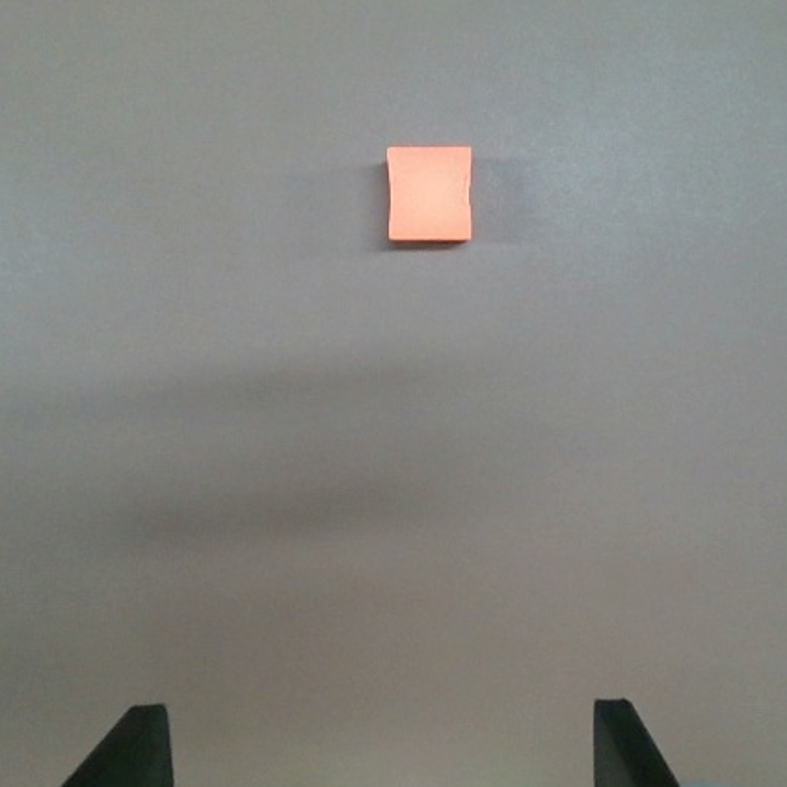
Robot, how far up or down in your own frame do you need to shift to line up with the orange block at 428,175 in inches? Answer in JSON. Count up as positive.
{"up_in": 8.5}
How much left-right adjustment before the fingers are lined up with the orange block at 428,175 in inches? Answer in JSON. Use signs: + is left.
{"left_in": -0.5}
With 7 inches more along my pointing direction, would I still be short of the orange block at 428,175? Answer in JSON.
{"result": true}
